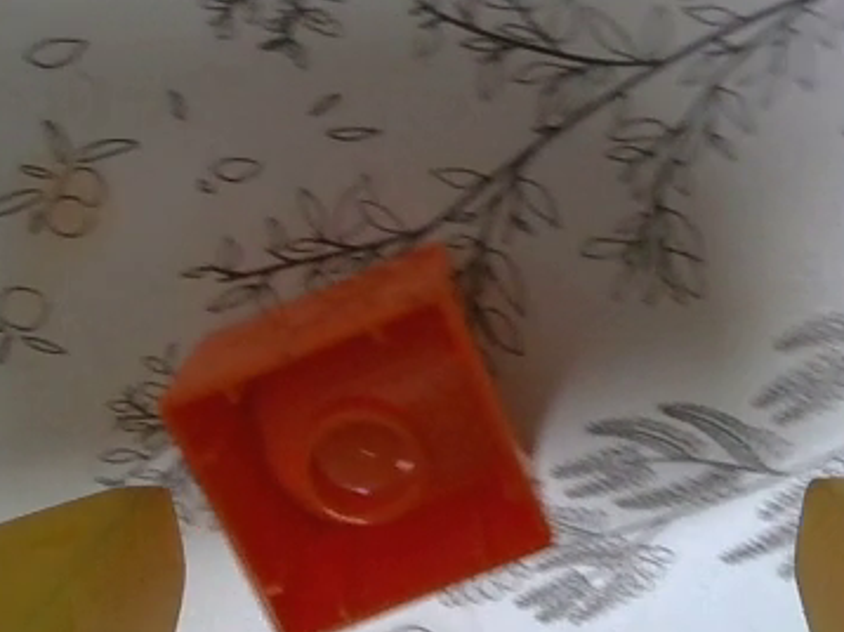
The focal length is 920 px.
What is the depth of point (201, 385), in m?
0.093
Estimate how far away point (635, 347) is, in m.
0.113
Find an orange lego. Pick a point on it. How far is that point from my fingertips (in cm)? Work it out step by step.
Where the fingertips would meet: at (490, 523), depth ≈ 9.4 cm
Orange lego: at (340, 432), depth ≈ 9.8 cm
Forward = object depth - fingertip depth = 9.8 - 9.4 = 0.4 cm
Right of the fingertips ≈ -1.6 cm
Down from the fingertips ≈ -0.8 cm
Distance = √(forward² + right² + down²) = √(0.4² + (-1.6)² + (-0.8)²) = 1.8 cm
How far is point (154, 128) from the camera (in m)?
0.105
